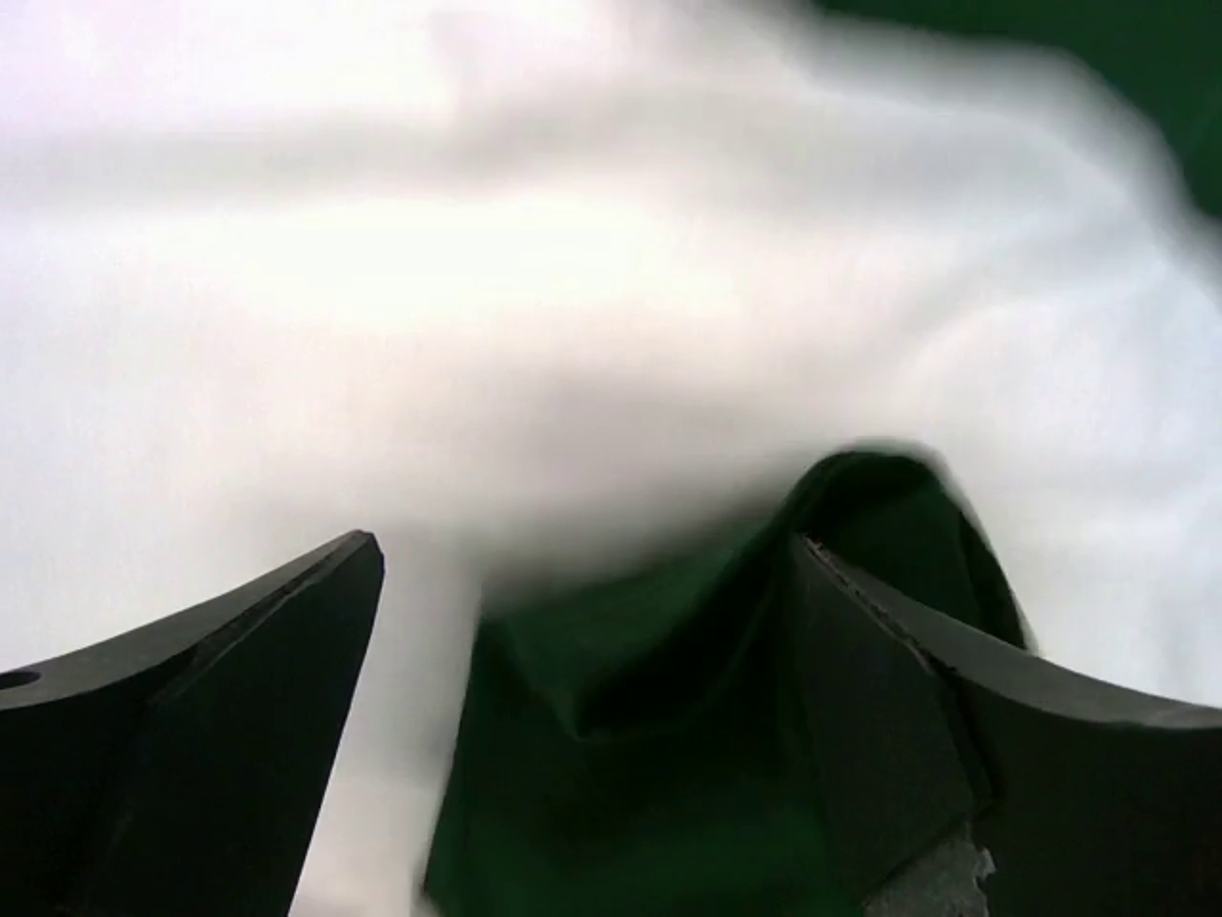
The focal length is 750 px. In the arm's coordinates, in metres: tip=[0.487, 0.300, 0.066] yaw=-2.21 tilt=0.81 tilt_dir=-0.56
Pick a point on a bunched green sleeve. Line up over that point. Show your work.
Bunched green sleeve: at (688, 726)
Spot straight below the gripper: (601, 519)
Gap right in the image ≈ 0.024 m
Gap up in the image ≈ -0.052 m
Image right, in the arm's axes = (cos(yaw), sin(yaw)) = (cos(-2.21), sin(-2.21)) = (-0.597, -0.803)
Image up, in the arm's axes = (-sin(yaw), cos(yaw)) = (0.803, -0.597)
Move = gap right * image right + gap up * image up = 0.024 * (-0.597, -0.803) + (-0.052) * (0.803, -0.597) = (-0.056, 0.012) m
Target = tip + move = (0.487, 0.300) + (-0.056, 0.012) = (0.431, 0.312) m
Length of the move = sqrt((-0.056)^2 + 0.012^2) = 0.057 m
Lined up to begin with (within 0.02 m)? 0.057 >= 0.02, so no
